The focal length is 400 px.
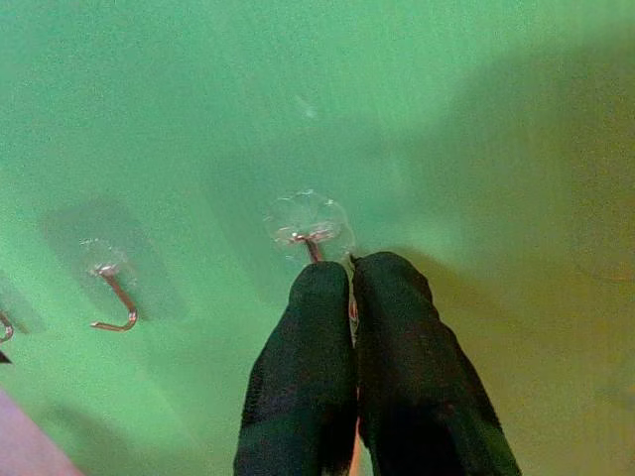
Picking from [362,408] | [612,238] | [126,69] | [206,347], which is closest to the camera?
[362,408]

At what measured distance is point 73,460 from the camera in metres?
0.332

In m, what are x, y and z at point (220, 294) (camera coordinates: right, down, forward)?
(-0.037, 0.023, 0.153)

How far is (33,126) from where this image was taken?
0.140 metres

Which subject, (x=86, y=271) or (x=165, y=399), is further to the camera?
(x=165, y=399)

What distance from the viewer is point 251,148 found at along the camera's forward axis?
0.116 m

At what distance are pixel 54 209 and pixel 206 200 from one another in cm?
7.7

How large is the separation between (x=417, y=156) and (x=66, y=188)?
13.1cm

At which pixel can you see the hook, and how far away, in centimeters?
(310, 243), 12.4 centimeters

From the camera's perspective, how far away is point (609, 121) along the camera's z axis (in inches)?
3.32

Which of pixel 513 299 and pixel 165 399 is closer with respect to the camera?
pixel 513 299

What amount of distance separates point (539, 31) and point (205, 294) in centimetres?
13.3

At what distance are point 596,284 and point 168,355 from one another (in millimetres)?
174

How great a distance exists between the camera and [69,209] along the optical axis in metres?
0.158

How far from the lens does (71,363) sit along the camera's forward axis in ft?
0.776

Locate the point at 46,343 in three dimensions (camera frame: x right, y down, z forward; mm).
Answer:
(-158, 64, 233)

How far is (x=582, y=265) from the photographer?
0.331 feet

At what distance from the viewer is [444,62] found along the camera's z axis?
0.292 feet
